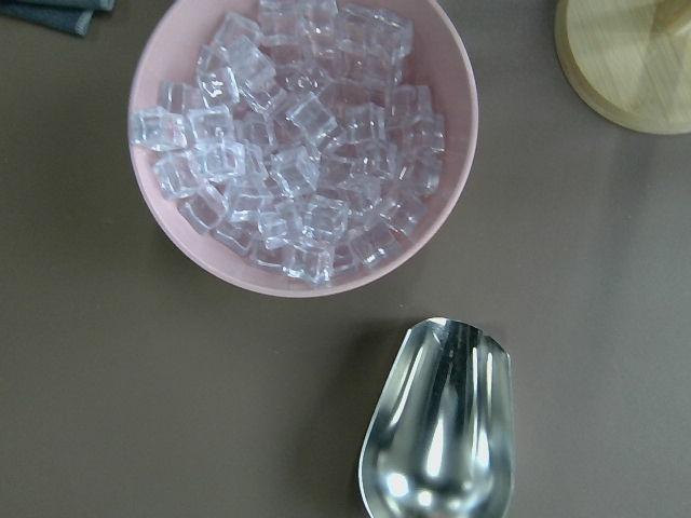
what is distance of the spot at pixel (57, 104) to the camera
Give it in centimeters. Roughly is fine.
Approximately 40 cm
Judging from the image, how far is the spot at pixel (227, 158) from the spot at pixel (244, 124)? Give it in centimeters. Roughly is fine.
Approximately 3 cm
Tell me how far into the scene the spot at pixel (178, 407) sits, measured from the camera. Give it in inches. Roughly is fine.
Approximately 15 in
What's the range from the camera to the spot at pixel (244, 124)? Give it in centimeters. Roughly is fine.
Approximately 32 cm
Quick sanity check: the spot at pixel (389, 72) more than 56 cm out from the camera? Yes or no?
No
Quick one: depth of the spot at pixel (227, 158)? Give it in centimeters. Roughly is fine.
Approximately 31 cm
